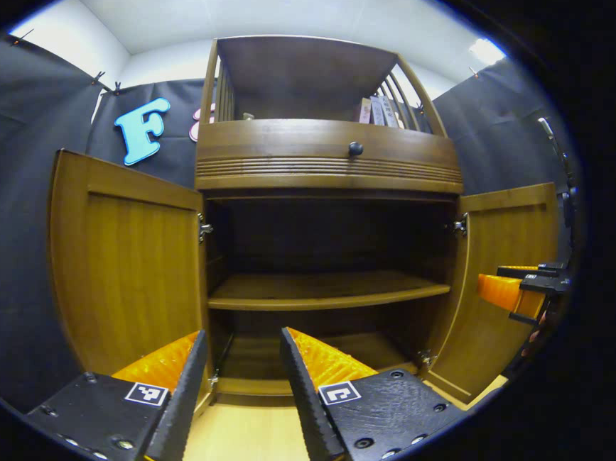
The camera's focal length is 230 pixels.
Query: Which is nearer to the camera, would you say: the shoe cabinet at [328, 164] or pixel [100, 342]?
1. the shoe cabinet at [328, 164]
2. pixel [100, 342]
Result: 2
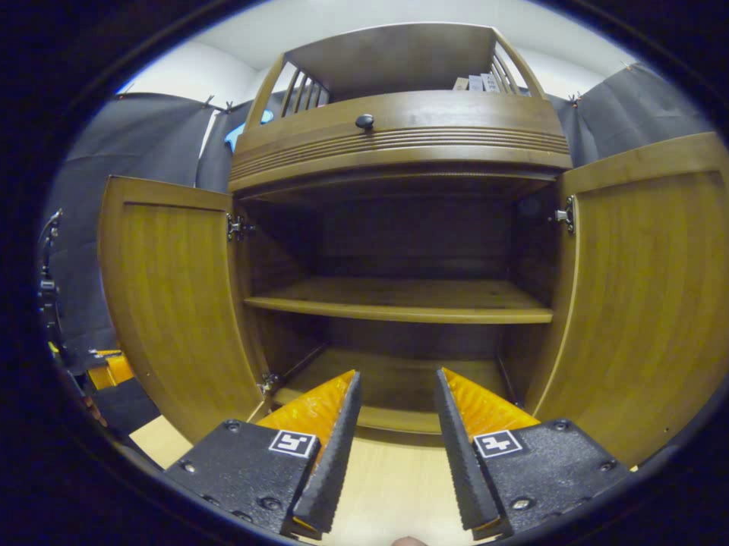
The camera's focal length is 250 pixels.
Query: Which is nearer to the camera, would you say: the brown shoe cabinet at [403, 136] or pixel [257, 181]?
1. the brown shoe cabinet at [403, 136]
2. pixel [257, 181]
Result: 1
